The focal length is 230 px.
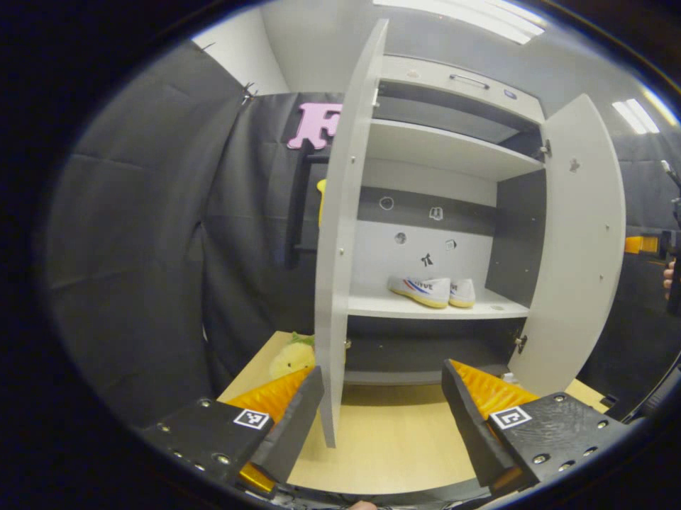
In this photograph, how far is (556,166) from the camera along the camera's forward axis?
34.2 centimetres

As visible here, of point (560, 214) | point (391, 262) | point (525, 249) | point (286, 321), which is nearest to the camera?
point (560, 214)

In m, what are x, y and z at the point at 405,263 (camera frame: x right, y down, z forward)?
(0.217, 0.034, 0.738)

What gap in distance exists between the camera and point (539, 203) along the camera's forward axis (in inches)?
17.47

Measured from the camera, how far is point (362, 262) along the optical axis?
757 mm

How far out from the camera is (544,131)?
1.144 feet

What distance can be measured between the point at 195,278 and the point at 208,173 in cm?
57.4

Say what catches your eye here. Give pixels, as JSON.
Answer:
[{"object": "shoe cabinet", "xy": [452, 151]}]

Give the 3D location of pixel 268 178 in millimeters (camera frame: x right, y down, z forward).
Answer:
(-343, -393, 954)

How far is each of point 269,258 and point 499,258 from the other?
933 millimetres

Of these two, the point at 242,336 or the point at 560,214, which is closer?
the point at 560,214

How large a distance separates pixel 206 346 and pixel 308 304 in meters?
0.683

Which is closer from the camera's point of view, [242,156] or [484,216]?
[484,216]

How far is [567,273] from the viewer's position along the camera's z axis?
1.077ft

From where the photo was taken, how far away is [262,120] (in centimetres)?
93.2

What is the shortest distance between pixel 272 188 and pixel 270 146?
254 mm

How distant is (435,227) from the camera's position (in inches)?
27.91

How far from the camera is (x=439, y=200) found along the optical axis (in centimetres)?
69.2
